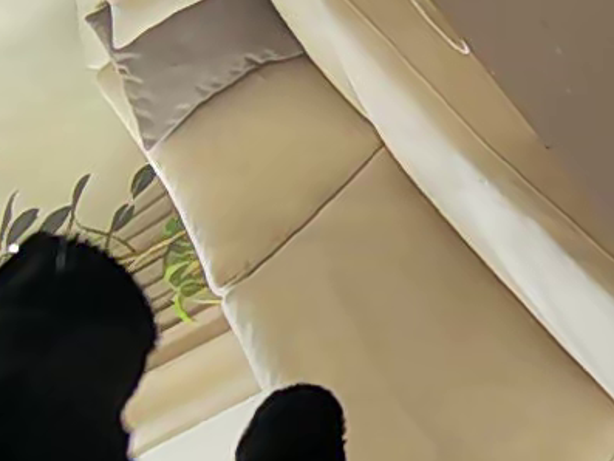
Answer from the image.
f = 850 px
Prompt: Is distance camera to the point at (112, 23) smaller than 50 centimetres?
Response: No

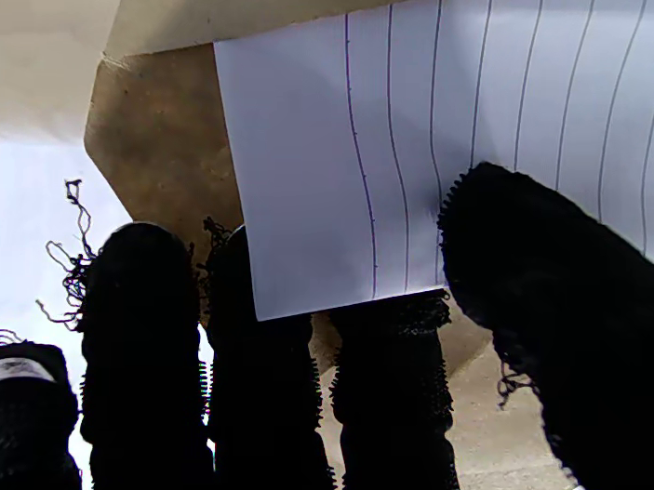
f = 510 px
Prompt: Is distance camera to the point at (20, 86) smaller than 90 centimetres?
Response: Yes

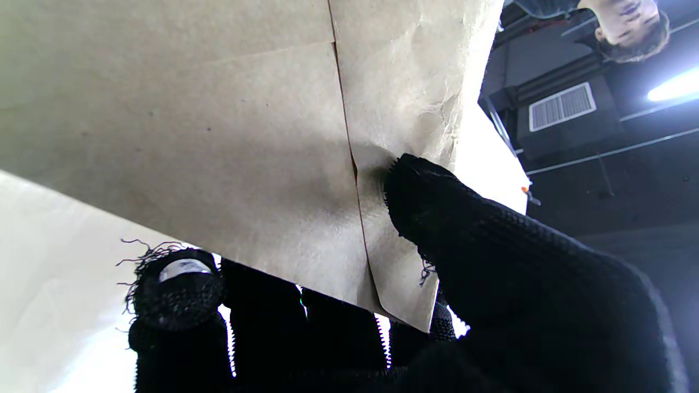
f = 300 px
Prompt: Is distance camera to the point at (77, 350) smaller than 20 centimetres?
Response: No

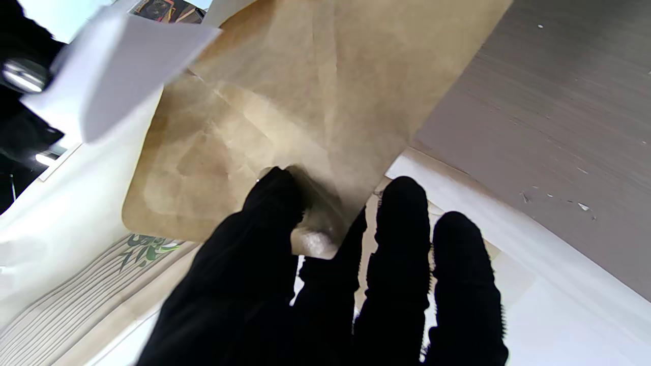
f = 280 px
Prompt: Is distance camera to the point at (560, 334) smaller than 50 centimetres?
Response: Yes

